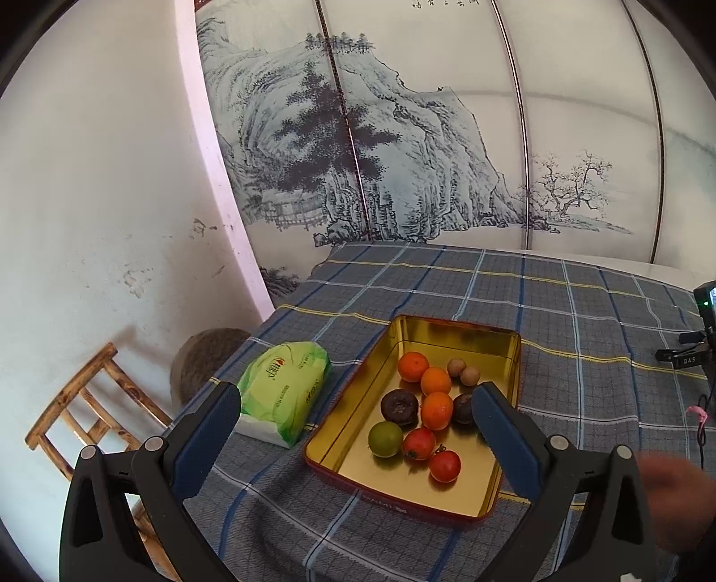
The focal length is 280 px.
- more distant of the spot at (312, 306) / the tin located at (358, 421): spot at (312, 306)
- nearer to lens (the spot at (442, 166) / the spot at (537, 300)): spot at (537, 300)
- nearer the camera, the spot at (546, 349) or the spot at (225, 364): spot at (546, 349)
